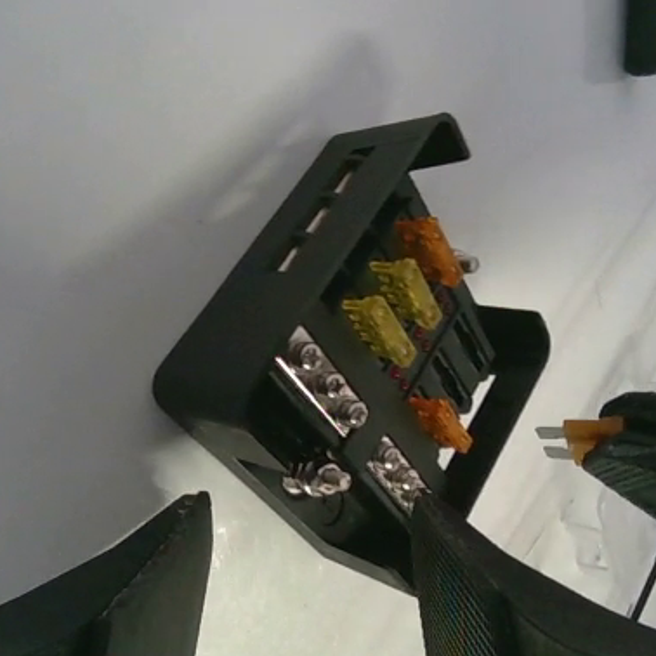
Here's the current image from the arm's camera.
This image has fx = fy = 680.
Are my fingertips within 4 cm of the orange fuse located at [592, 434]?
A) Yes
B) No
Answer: B
